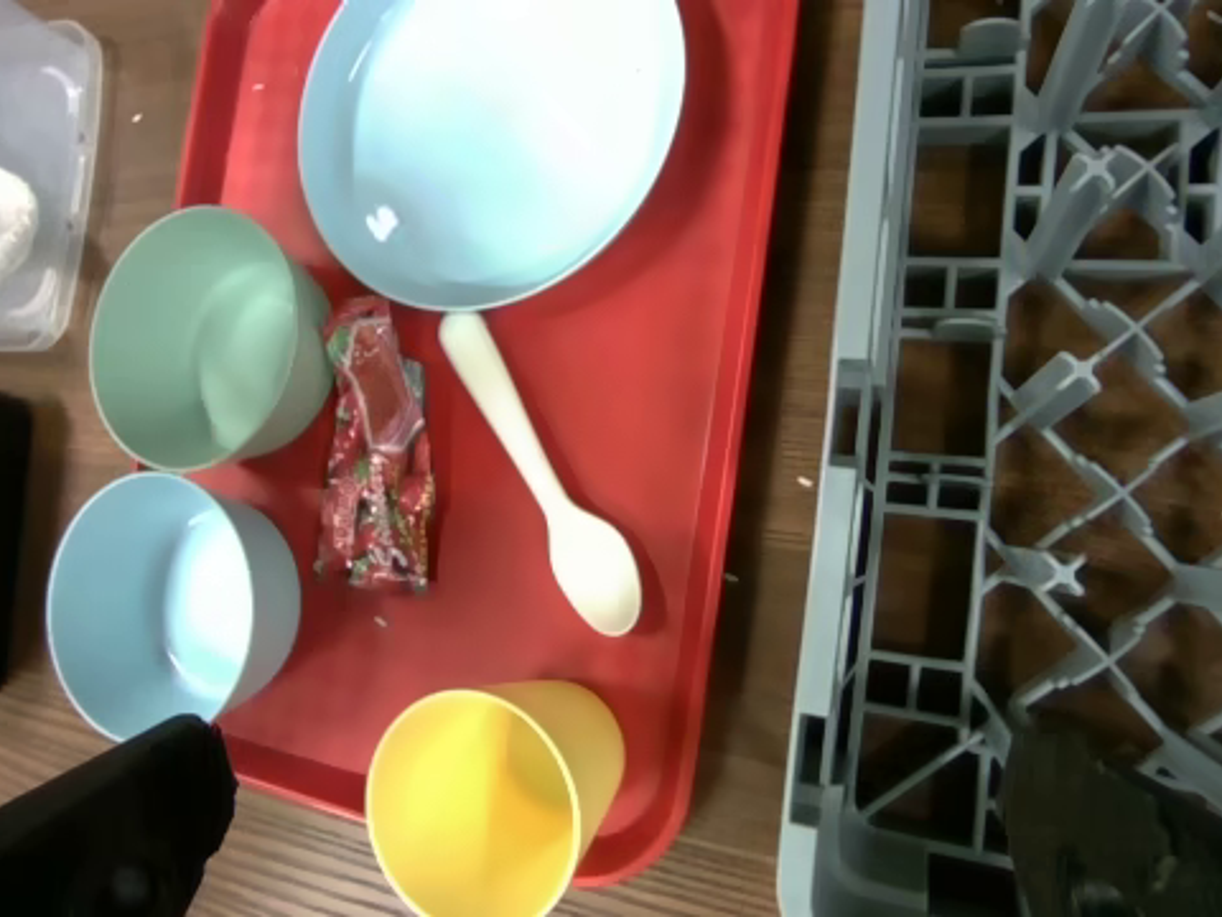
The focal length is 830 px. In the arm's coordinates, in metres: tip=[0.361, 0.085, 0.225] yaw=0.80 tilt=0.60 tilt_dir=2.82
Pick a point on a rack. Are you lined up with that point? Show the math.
Rack: at (1151, 383)
Where the gripper would land if it went straight down: (788, 608)
Error right in the image ≈ 0.126 m
Error up in the image ≈ 0.080 m
Image right, in the arm's axes = (cos(yaw), sin(yaw)) = (cos(0.80), sin(0.80)) = (0.697, 0.717)
Image up, in the arm's axes = (-sin(yaw), cos(yaw)) = (-0.717, 0.697)
Move = error right · image right + error up · image up = 0.126 · (0.697, 0.717) + 0.080 · (-0.717, 0.697) = (0.030, 0.146) m
Target = tip + move = (0.361, 0.085) + (0.030, 0.146) = (0.391, 0.231) m
Distance to move = √(0.030² + 0.146²) = 0.149 m
Lined up (within 0.02 m)? 0.149 ≥ 0.02, so no
